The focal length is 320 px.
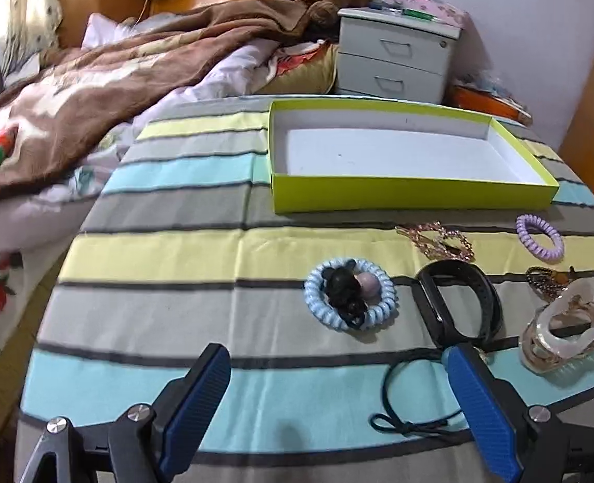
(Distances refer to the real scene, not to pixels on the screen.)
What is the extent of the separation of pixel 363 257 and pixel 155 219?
0.162m

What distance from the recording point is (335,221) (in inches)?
9.26

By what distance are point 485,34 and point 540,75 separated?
30.8 cm

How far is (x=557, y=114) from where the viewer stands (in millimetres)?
1021

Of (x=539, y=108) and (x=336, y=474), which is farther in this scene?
(x=539, y=108)

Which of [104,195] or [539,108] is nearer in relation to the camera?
[104,195]

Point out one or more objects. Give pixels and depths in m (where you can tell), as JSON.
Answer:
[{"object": "striped cloth", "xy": [176, 261], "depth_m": 0.208}, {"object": "smooth black band", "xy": [491, 305]}, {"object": "shallow rectangular tray", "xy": [410, 196], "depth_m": 0.234}, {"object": "thin black elastic cord", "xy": [397, 383]}, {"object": "lilac spiral hair tie", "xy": [540, 238]}]

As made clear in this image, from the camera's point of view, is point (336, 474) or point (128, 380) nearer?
point (336, 474)

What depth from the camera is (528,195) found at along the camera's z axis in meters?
0.238

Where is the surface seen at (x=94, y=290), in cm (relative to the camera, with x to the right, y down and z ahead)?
(-14.4, 3.2, 19.1)

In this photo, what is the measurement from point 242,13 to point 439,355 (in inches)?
47.84

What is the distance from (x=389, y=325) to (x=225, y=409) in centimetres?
10.3

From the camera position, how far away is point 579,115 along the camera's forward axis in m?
0.892

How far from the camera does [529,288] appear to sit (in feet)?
0.625

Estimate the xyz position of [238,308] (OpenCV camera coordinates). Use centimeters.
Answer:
(-3.5, 3.9, 18.3)

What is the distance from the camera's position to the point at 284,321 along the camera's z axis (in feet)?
0.585

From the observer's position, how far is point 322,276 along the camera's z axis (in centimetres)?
19.1

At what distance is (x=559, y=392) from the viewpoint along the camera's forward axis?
13.2 centimetres
